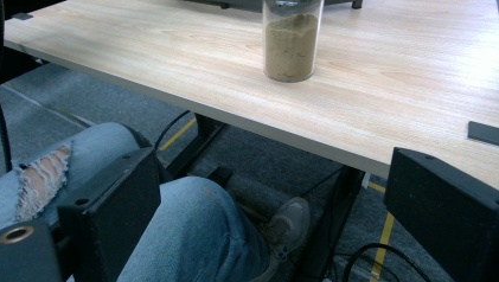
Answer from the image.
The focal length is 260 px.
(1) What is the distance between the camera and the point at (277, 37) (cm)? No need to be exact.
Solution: I'd say 23 centimeters.
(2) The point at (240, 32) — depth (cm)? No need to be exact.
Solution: 35 centimeters.
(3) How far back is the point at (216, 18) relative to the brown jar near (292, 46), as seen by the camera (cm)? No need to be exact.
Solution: Around 17 centimeters deeper.
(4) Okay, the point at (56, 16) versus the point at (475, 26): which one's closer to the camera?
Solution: The point at (475, 26) is closer to the camera.
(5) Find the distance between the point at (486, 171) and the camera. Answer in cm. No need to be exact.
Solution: It's roughly 17 centimeters from the lens.
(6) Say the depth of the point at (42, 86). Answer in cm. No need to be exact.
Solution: Its depth is about 122 centimeters.
